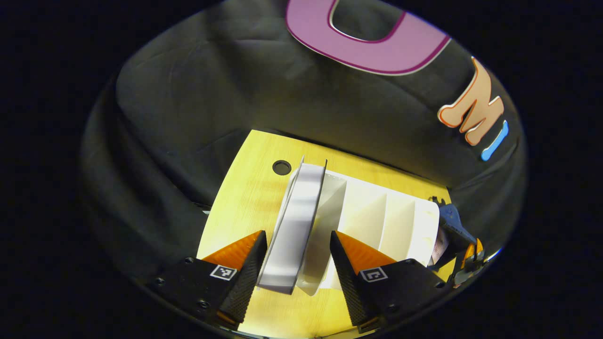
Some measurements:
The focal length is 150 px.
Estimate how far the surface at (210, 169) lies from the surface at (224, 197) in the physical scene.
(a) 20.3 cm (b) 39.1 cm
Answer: (a)
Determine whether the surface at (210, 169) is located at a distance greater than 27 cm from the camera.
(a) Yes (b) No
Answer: (a)
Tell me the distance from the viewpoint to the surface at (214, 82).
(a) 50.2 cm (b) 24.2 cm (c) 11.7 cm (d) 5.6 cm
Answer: (b)
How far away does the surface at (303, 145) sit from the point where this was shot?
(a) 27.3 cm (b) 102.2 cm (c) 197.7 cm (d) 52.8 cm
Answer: (d)
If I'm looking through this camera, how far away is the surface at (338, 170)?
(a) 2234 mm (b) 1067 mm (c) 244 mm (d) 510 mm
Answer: (d)
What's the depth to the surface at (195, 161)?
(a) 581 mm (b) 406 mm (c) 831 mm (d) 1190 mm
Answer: (b)
